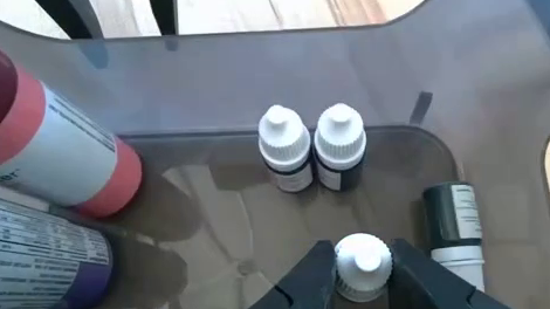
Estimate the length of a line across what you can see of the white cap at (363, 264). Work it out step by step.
Real size: about 1.8 cm
Opposite edges: (363, 233), (363, 301)
Size in pixels = 301 - 233 = 68 px
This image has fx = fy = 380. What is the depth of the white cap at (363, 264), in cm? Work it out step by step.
Depth = focal length * real size / size in pixels = 380 * 1.8 / 68 = 10.1 cm
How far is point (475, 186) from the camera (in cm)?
15.1
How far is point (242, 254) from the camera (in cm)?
14.6
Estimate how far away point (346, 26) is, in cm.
17.9
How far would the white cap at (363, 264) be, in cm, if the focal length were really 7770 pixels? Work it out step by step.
Depth = focal length * real size / size in pixels = 7770 * 1.8 / 68 = 205.7 cm
